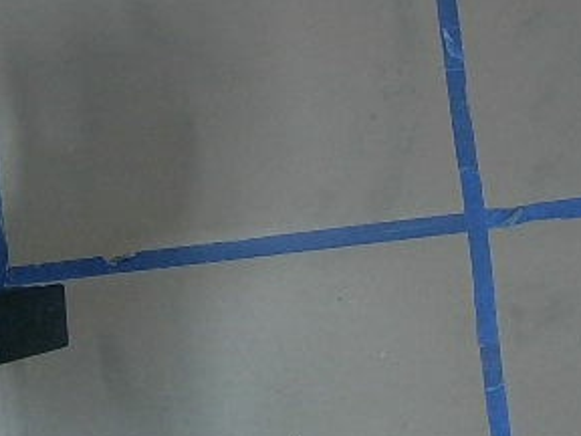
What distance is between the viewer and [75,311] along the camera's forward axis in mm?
488

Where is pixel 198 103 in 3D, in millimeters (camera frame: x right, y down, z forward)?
(-47, -58, 480)

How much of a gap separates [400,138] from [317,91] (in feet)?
0.158

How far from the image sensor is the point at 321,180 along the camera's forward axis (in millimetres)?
476

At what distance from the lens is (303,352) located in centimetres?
47.9

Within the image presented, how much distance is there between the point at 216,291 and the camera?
1.581 ft

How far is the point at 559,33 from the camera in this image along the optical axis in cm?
46.3

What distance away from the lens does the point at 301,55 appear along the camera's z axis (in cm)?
47.5

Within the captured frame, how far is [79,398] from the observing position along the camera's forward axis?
1.606 feet

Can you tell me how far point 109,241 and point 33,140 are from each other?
0.065 meters

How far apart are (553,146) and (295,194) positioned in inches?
5.20

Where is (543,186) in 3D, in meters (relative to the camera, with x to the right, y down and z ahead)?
(0.127, -0.016, 0.466)

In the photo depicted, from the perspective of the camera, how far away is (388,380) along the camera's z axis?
0.476m

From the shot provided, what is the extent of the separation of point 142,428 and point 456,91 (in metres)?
0.235

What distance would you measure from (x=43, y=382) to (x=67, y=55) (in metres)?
0.169

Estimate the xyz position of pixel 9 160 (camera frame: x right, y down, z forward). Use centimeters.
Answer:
(-14.5, -3.0, 48.9)

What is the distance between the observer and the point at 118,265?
486 mm

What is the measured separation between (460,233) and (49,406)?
0.229m
